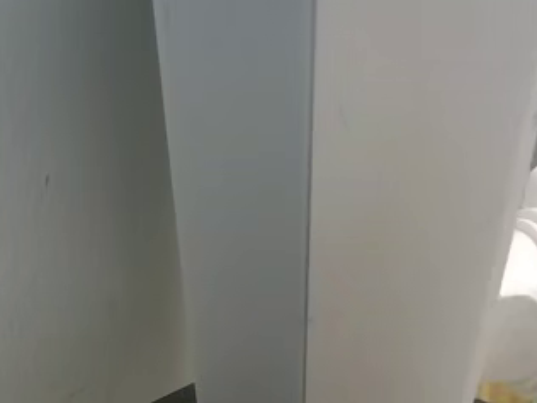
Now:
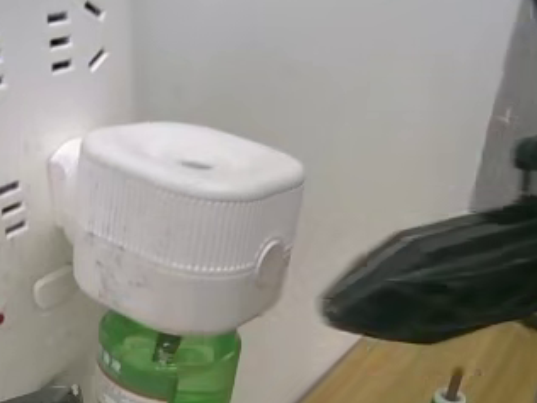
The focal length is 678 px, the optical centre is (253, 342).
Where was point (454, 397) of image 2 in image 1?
out of view
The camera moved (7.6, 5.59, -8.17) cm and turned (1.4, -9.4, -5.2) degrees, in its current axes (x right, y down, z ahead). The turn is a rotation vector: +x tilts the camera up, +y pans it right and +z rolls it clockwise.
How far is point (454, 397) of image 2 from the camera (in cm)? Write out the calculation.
Match in image 1: out of view, so can't triangulate
Depth ≈ 44.8 cm
